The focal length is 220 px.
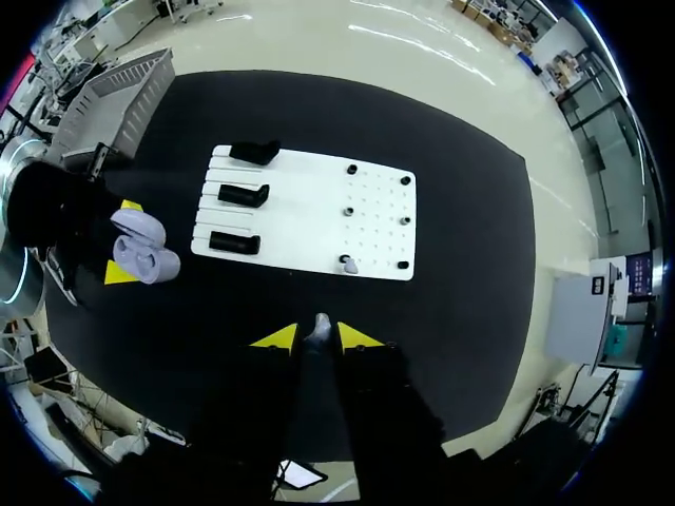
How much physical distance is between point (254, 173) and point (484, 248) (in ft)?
1.26

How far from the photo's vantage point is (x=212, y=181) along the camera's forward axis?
268 millimetres

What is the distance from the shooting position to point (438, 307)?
29.1 centimetres

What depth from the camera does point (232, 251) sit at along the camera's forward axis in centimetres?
24.6

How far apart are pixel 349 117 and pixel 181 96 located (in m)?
0.32

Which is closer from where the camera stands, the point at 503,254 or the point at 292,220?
the point at 292,220

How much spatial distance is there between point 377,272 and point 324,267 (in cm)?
6.9

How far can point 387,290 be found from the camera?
28.5 centimetres

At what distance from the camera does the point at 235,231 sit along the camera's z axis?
264 mm

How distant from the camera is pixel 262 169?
0.28 metres

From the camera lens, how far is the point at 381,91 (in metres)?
0.33

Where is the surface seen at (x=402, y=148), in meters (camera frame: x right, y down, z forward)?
(0.122, -0.155, 0.314)

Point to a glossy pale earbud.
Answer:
(319, 328)

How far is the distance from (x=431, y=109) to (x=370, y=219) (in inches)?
11.03

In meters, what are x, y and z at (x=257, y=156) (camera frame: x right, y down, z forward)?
(-0.084, -0.112, 0.255)

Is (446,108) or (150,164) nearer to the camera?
(150,164)

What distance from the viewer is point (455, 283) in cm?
29.9
